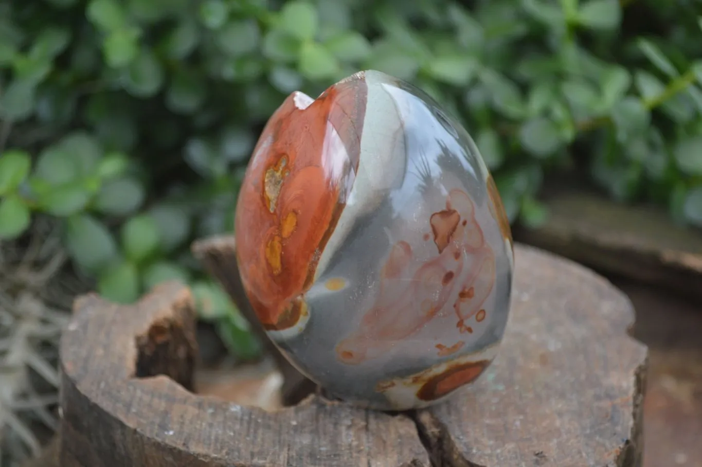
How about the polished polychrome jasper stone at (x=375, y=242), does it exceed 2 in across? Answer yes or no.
Yes.
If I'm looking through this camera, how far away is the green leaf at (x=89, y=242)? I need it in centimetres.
47.7 cm.
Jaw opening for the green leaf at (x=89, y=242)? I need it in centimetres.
1.9 cm.
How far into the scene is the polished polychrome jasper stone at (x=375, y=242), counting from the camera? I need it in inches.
12.9 in.
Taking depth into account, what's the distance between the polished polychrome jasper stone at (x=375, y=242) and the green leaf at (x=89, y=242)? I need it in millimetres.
191 mm.
